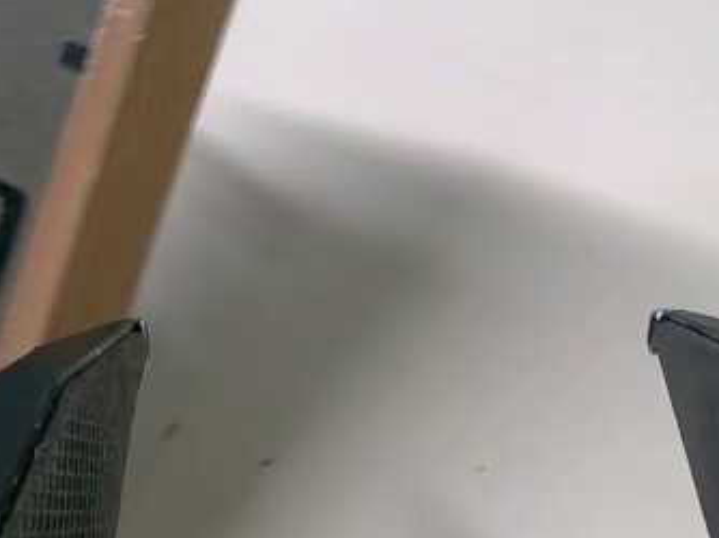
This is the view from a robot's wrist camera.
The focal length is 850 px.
Estimate the camera's range to the spot at pixel (143,128). Answer in mm. Roughly is fine. Reply in plain English. Along the camera's viewing axis, the spot at pixel (143,128) is 136 millimetres out.
Estimate the camera's range to the spot at pixel (705,384). Answer in mm. Roughly is fine. Reply in plain English. Along the camera's viewing axis, the spot at pixel (705,384) is 94 millimetres out.
Estimate the camera's range to the spot at pixel (412,504). Answer in mm. Roughly is fine. Reply in plain English. Along the camera's viewing axis, the spot at pixel (412,504) is 191 millimetres out.
Estimate the camera's range to the spot at pixel (498,338). Answer in mm. Roughly is fine. Reply in plain English. Along the camera's viewing axis, the spot at pixel (498,338) is 203 millimetres out.
